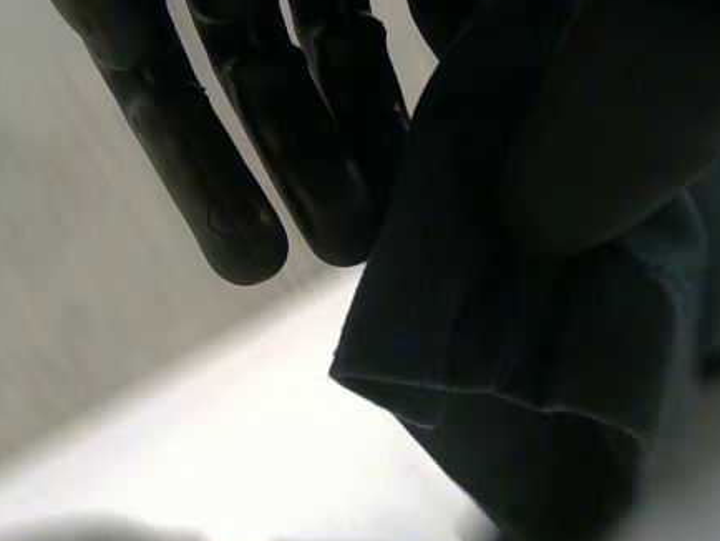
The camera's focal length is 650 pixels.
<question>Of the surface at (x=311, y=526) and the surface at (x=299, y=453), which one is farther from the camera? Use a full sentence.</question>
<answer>Between the surface at (x=299, y=453) and the surface at (x=311, y=526), the one lying at greater depth is the surface at (x=299, y=453).</answer>
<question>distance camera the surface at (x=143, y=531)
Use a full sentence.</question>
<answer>From where the picture was taken, the surface at (x=143, y=531) is about 419 mm away.</answer>
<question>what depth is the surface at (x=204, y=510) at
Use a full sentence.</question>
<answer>The distance from the camera to the surface at (x=204, y=510) comes out to 421 mm.</answer>
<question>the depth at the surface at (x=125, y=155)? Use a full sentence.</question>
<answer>The surface at (x=125, y=155) appears at a camera distance of 664 mm.</answer>
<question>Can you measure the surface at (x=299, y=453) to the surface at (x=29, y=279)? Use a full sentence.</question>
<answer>The distance from the surface at (x=299, y=453) to the surface at (x=29, y=279) is 371 mm.</answer>
